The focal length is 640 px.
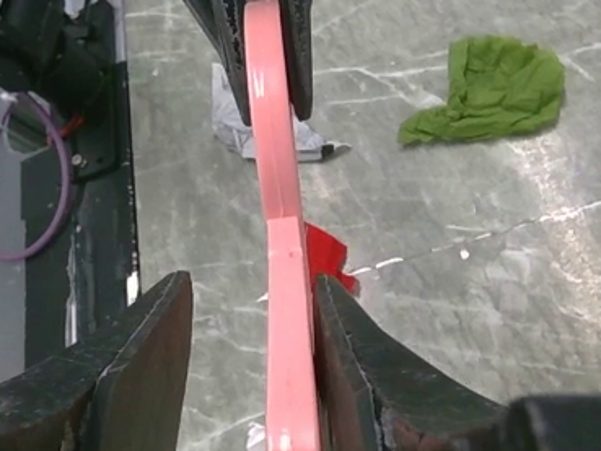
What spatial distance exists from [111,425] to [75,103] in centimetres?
55.7

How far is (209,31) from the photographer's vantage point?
202 mm

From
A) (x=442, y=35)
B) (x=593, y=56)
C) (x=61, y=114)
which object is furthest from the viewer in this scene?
(x=61, y=114)

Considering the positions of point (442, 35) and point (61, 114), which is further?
point (61, 114)

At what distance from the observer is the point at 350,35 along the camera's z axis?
524 millimetres

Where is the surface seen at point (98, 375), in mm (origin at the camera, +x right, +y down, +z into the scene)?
(-27, 20, 84)

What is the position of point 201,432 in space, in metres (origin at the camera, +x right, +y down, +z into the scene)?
(-0.072, 0.150, 0.464)

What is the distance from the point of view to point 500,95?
44.8 cm

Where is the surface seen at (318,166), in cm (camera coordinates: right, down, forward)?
(1.3, -4.5, 49.7)

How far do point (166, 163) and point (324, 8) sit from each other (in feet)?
0.623

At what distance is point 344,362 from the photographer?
92 mm

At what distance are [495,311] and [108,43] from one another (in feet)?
1.471

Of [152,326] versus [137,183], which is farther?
[137,183]

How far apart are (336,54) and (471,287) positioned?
22.2 centimetres

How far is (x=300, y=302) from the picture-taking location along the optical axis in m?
0.132

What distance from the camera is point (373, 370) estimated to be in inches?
3.47

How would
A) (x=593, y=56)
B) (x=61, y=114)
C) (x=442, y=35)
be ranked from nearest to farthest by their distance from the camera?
(x=593, y=56)
(x=442, y=35)
(x=61, y=114)

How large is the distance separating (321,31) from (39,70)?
24.1 cm

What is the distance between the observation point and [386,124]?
48.5cm

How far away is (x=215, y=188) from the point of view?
52.8cm

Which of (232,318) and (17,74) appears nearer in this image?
(232,318)

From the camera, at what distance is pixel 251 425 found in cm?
45.0

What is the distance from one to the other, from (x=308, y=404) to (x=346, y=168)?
38.9cm
